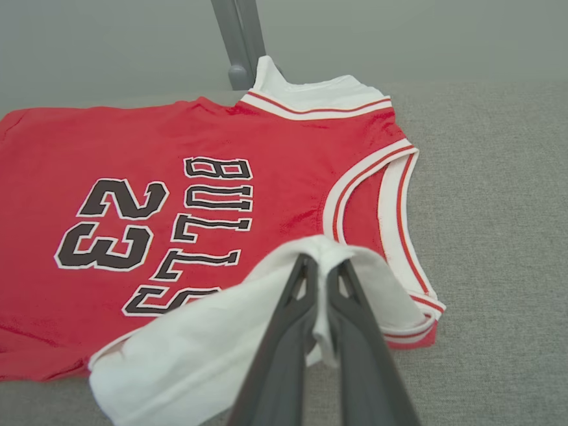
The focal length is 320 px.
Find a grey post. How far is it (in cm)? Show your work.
Position in the image: (239, 37)
Opposite edges: (225, 45), (262, 36)
Size in pixels = √((262 - 225)² + (45 - 36)²) = 38 px
Physical size ≈ 7.4 cm
Distance = focal length × physical size / size in pixels = 320 × 7.4 / 38 = 62.3 cm
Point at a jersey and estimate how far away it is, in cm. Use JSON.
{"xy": [25, 154], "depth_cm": 32.2}
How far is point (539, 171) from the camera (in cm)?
28.0
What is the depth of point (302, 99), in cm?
33.5
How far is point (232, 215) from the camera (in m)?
0.260
